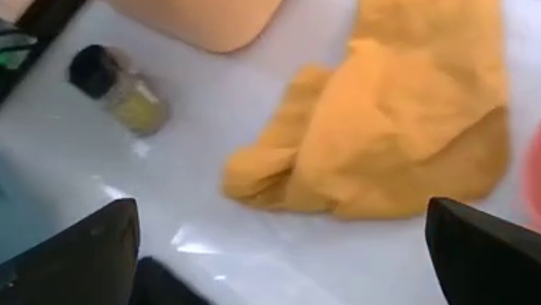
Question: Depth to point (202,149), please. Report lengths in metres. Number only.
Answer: 0.47

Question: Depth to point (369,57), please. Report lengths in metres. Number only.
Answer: 0.42

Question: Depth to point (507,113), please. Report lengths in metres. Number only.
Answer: 0.35

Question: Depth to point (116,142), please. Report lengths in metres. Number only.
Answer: 0.51

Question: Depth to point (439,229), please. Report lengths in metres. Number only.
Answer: 0.10

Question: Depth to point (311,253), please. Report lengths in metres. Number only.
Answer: 0.39

